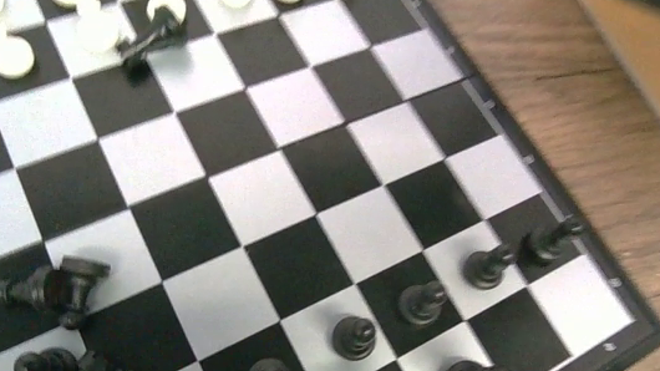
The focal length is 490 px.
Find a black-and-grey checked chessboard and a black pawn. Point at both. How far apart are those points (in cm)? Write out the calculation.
Black-and-grey checked chessboard: pixel (310, 162), depth ≈ 20.1 cm
Black pawn: pixel (485, 268), depth ≈ 18.4 cm
Difference across the image ≈ 7.9 cm
Depth difference = 20.1 - 18.4 = 1.7 cm
Distance = sqrt(difference across the image^2 + depth difference^2) = sqrt(7.9^2 + 1.7^2) = 8.1 cm
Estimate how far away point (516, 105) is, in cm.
24.8
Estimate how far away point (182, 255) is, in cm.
18.0
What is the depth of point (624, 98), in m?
0.26
